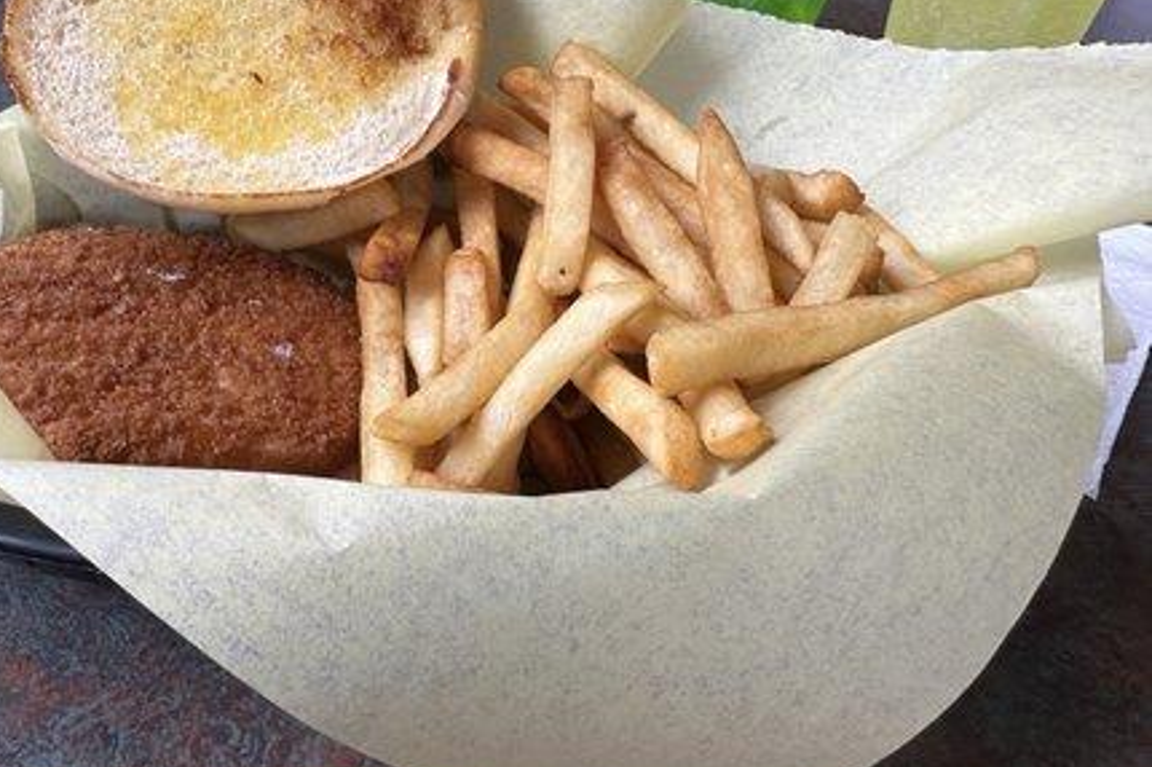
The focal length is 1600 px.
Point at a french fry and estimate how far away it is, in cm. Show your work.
Pixel: (815, 328)
Endpoints: (649, 368), (1038, 269)
Size in the image = sqrt((1038 - 649)^2 + (368 - 269)^2) = 401 px
Actual size: about 8.2 cm
Depth = focal length * actual size / size in the image = 1600 * 8.2 / 401 = 32.7 cm
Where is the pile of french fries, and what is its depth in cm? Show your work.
Pixel: (601, 285)
Endpoints: (239, 237), (1035, 253)
Size in the image = sqrt((1035 - 239)^2 + (253 - 237)^2) = 796 px
Actual size: about 17.7 cm
Depth = focal length * actual size / size in the image = 1600 * 17.7 / 796 = 35.6 cm
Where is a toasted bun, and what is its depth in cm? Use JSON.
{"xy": [245, 14], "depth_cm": 40.9}
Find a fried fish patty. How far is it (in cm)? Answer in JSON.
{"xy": [159, 347], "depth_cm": 36.4}
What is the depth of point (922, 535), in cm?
29.4
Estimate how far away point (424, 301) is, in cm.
37.1
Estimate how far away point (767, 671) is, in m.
0.286
